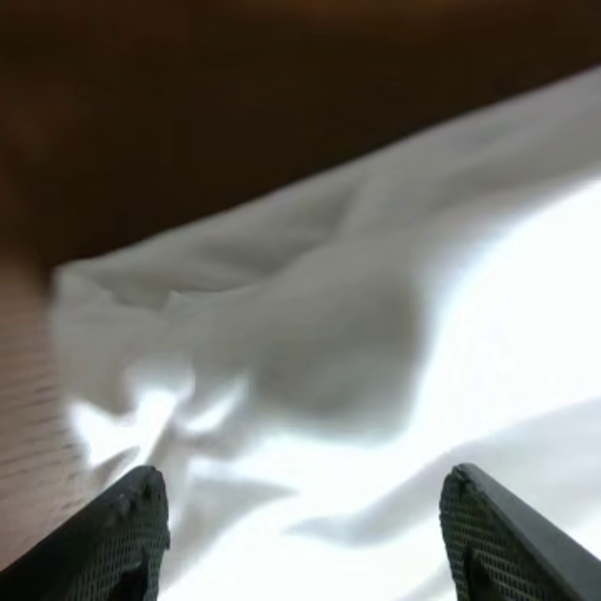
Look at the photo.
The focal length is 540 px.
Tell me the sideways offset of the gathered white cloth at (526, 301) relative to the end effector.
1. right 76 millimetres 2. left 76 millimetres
1
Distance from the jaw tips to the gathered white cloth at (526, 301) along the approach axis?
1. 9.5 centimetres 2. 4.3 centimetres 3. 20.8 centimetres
1
